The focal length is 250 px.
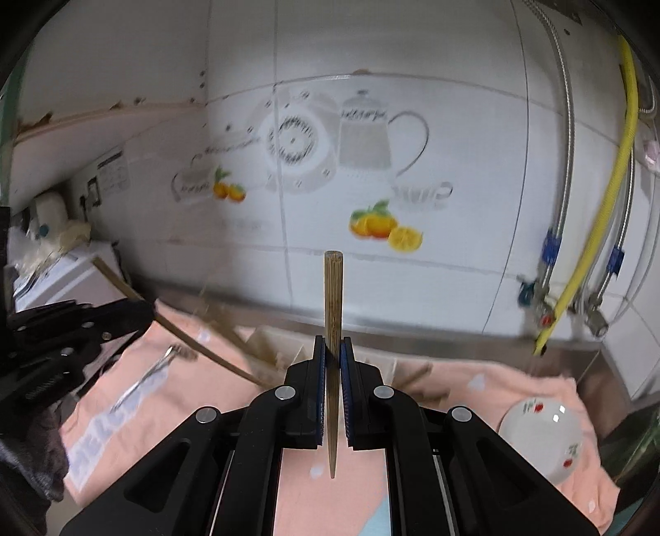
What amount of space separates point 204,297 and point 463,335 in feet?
1.599

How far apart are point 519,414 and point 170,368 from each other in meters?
0.669

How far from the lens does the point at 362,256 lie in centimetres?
35.8

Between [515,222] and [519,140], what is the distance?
0.111 m

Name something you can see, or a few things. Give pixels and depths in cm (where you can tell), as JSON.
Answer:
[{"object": "tiled wall", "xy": [454, 103], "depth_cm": 21.9}, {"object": "utensil holder", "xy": [272, 347], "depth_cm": 36.3}, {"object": "blurred spoon", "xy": [144, 379], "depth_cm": 38.7}, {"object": "white dish", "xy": [545, 441]}]

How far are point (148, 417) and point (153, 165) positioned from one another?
479 millimetres

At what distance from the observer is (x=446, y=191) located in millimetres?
279

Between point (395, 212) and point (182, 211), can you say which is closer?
point (395, 212)

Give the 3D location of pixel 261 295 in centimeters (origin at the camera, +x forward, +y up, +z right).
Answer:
(45.4, -2.7, -12.4)

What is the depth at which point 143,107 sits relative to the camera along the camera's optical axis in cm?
19.6

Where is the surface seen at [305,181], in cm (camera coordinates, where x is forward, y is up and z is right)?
(32.5, 13.4, -3.3)

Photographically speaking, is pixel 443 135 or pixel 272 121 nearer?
pixel 443 135

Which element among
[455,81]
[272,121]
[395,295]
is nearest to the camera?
[455,81]

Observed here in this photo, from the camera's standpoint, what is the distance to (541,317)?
24.3cm

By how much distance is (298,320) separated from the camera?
16.66 inches

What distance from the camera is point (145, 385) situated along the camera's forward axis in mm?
376

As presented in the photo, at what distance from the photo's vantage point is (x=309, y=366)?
96 mm

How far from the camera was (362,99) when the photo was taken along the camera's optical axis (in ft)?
0.816
